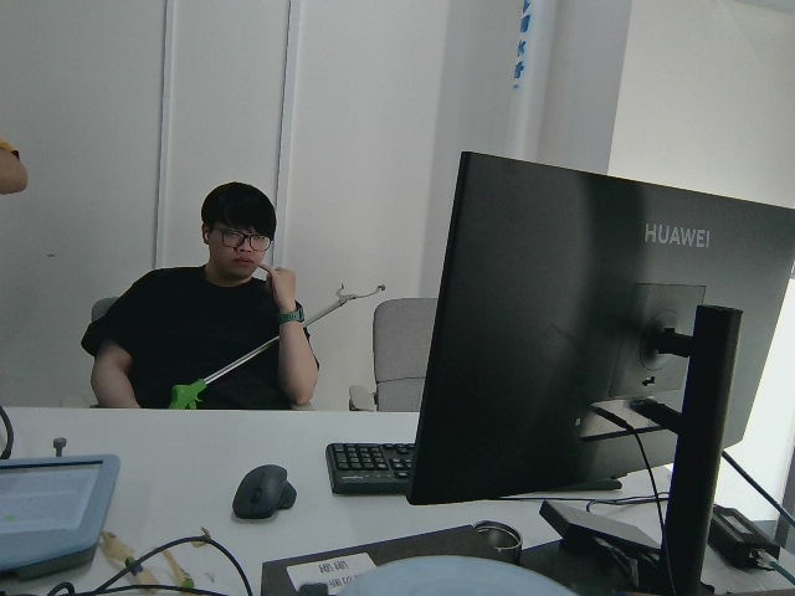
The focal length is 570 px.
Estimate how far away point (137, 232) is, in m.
2.111
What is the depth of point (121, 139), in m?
2.049
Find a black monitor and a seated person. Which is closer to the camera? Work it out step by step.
Black monitor: at (584, 337), depth ≈ 55.0 cm
Seated person: at (222, 323), depth ≈ 146.8 cm
Comparison: 55.0 < 146.8
Answer: black monitor
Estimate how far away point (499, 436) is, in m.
0.536
